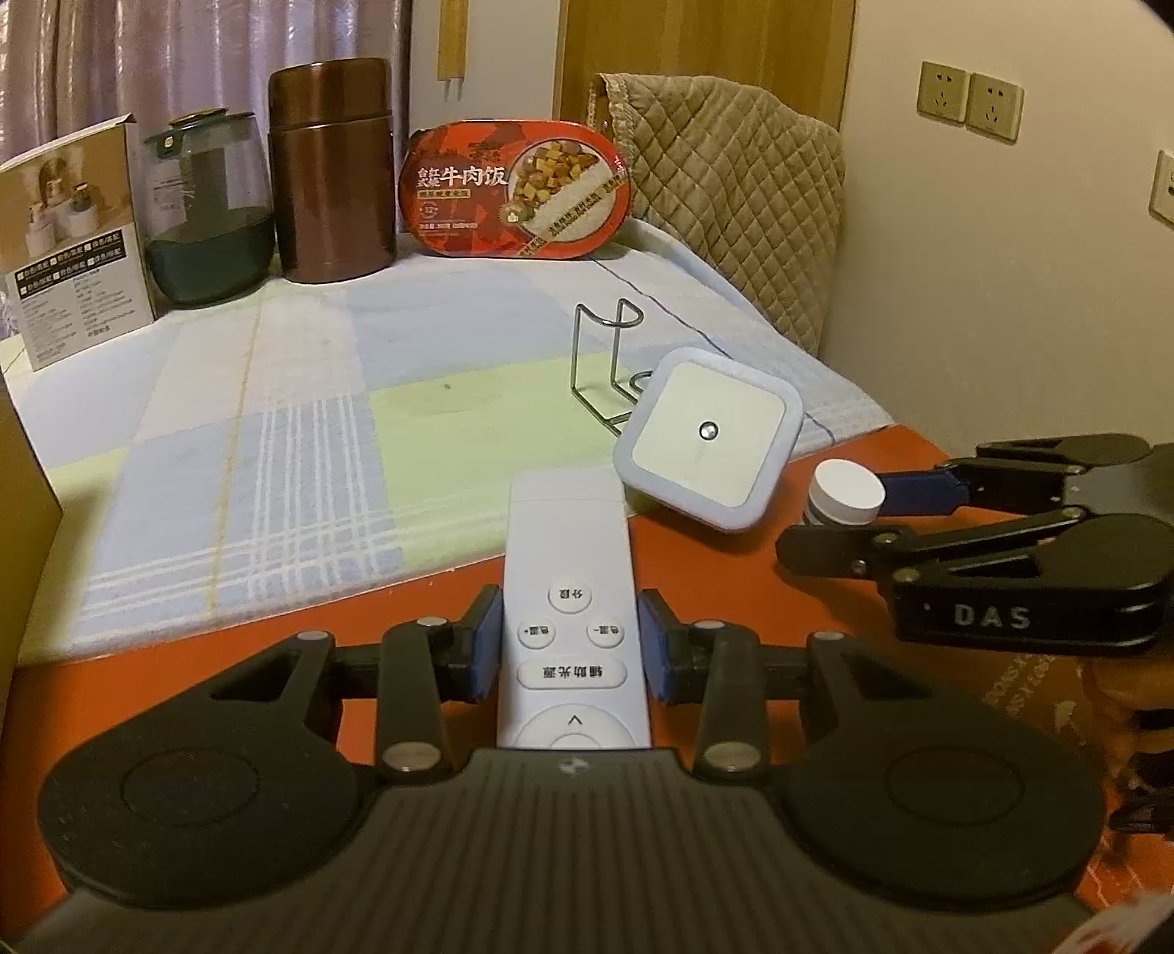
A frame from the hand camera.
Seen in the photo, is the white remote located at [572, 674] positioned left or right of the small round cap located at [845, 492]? left
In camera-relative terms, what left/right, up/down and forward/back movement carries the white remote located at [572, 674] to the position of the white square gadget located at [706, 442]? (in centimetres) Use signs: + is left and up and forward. (-5.1, +6.2, +7.2)
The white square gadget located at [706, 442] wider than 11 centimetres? no
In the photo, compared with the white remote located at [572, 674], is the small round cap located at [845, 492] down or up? up
